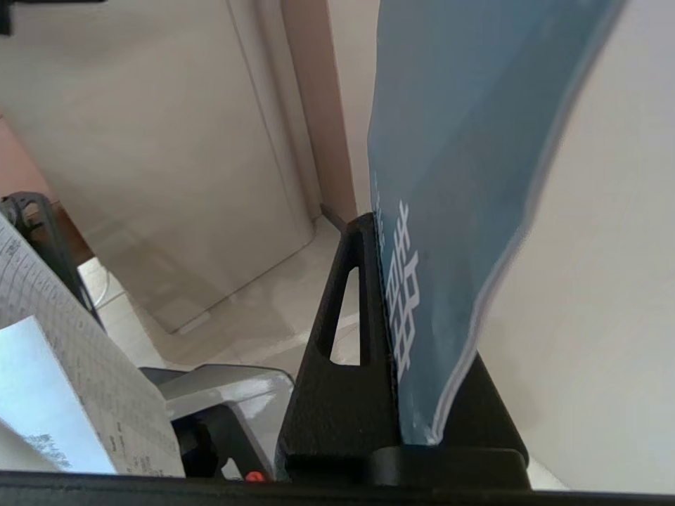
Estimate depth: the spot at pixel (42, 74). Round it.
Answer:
About 24 in from the camera.
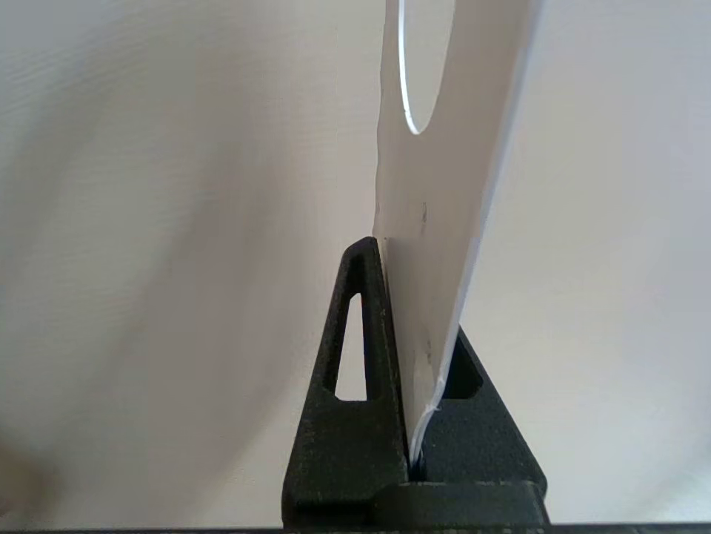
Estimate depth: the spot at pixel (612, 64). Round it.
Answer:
About 9 in from the camera.
